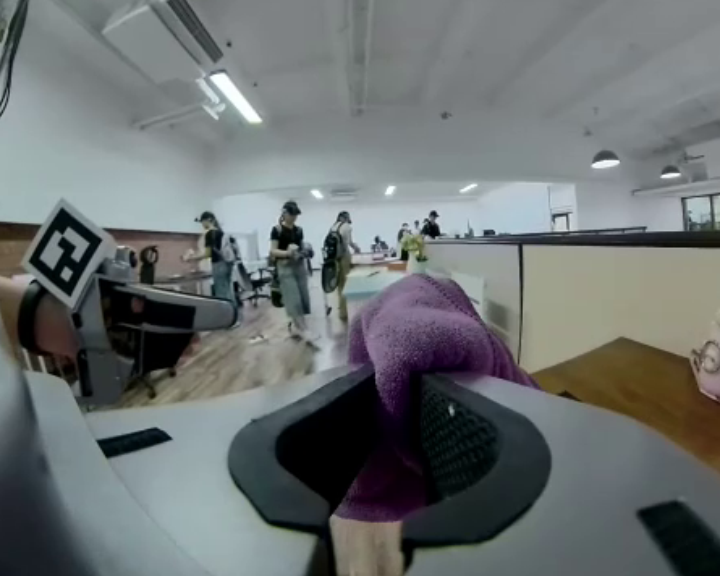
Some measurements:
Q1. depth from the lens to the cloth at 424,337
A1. Approx. 9 centimeters

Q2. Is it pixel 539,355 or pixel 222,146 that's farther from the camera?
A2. Pixel 222,146

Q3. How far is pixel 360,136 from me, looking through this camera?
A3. Approx. 364 centimeters

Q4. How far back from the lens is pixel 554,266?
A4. Approx. 71 centimeters

